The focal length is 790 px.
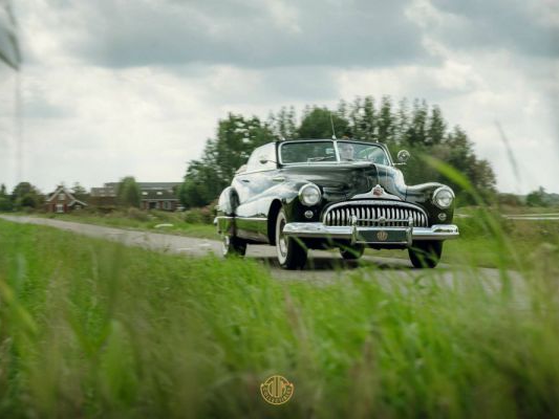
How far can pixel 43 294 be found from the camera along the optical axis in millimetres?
5740

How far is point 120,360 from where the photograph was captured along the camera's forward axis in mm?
2684

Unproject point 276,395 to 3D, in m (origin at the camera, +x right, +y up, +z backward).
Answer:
(-0.01, -0.55, -2.35)

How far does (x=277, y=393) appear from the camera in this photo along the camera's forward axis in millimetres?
2357

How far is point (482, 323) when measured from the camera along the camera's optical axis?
2625 millimetres

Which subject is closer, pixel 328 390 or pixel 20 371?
pixel 328 390

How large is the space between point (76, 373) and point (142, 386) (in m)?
0.38

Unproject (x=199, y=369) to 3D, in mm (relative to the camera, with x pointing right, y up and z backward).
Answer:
(-245, -491, -2439)

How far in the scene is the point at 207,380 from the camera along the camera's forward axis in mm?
2452

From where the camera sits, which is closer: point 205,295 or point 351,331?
point 351,331

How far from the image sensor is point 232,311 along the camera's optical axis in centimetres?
386

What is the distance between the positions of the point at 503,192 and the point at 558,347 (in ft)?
3.35

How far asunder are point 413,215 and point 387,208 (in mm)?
339

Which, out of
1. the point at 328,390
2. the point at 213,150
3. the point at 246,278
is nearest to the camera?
the point at 328,390

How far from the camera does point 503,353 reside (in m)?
2.39

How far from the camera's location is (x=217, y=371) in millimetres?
2519

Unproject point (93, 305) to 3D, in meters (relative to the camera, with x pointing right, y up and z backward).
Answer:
(-1.09, -0.57, -4.68)

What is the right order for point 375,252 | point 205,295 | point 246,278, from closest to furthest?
point 205,295 < point 246,278 < point 375,252

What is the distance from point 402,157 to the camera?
32.7 ft

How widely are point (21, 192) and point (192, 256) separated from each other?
5630 mm

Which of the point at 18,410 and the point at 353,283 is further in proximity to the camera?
the point at 353,283

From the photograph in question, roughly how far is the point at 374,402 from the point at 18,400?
1.39 m

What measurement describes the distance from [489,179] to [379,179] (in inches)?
236
